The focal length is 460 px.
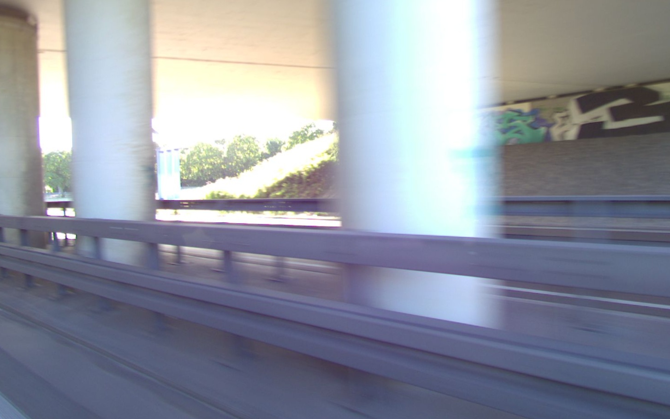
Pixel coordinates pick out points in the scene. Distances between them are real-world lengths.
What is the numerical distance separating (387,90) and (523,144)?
23.9 m

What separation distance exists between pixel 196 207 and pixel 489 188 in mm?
18091

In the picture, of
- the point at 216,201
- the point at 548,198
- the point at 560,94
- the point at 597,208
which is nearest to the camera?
the point at 597,208

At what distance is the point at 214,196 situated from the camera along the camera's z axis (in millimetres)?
7794

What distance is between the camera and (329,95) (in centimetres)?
362

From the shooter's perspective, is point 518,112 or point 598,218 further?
point 518,112

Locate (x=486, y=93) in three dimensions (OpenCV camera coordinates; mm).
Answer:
(7795, -5825, 23991)

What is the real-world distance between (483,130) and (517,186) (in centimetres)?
606

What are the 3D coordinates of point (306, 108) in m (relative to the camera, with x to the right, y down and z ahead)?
(-1.61, -5.44, 25.25)

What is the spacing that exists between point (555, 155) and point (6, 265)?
74.3ft

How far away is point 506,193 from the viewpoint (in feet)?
72.4

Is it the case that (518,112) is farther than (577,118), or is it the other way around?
(518,112)

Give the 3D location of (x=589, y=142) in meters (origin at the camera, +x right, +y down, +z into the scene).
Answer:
(12.37, -3.19, 22.88)

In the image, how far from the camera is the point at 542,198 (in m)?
20.8

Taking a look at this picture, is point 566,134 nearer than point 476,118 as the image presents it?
Yes

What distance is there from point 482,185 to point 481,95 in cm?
474

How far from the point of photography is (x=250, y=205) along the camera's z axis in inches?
280

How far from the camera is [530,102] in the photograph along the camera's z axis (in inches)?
1006

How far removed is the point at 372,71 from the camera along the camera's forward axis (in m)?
3.23

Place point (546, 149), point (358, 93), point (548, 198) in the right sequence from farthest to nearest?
1. point (546, 149)
2. point (548, 198)
3. point (358, 93)

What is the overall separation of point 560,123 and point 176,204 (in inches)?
886

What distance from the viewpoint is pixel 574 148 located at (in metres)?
22.9

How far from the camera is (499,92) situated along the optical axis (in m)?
23.8
